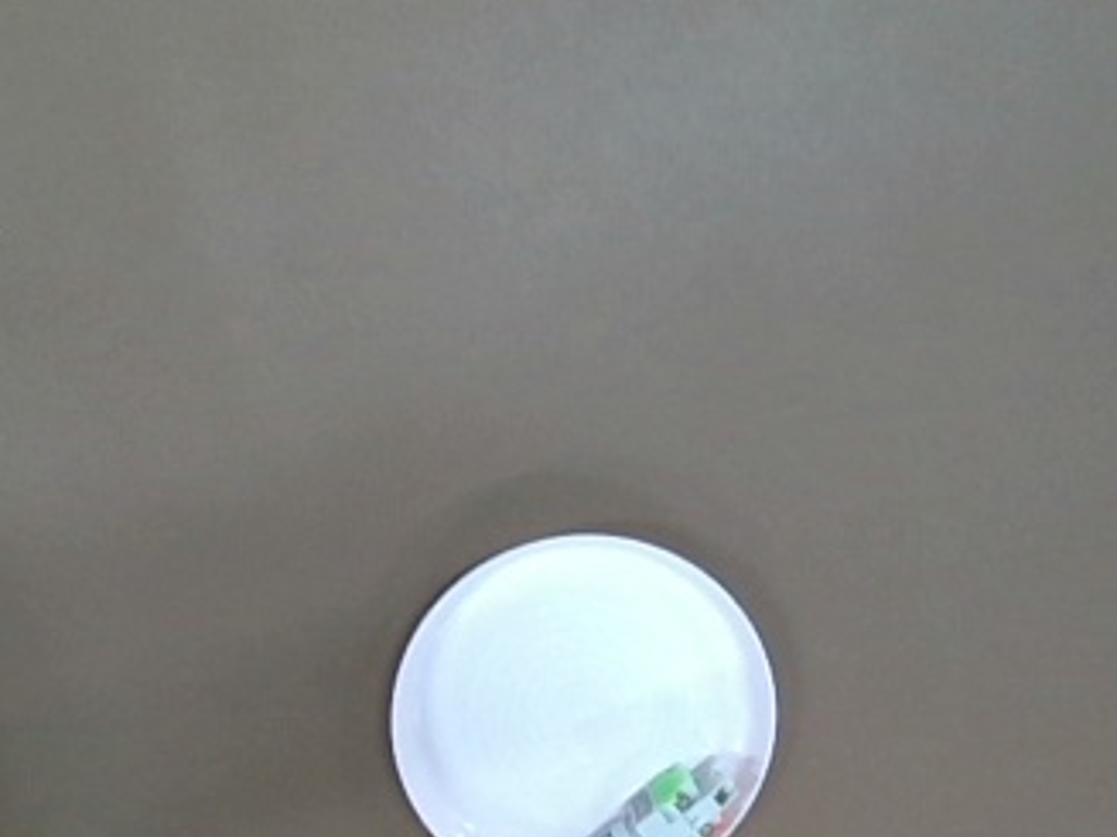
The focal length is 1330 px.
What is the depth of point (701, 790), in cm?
64.0
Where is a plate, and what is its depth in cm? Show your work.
Position in the image: (585, 664)
Opposite edges: (394, 717), (773, 717)
Size in the image = 773 - 394 = 379 px
True size ≈ 18.3 cm
Depth = focal length · true size / size in the image = 1330 · 18.3 / 379 = 64.2 cm
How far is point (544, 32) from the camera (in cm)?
57.2
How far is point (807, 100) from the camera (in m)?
0.584
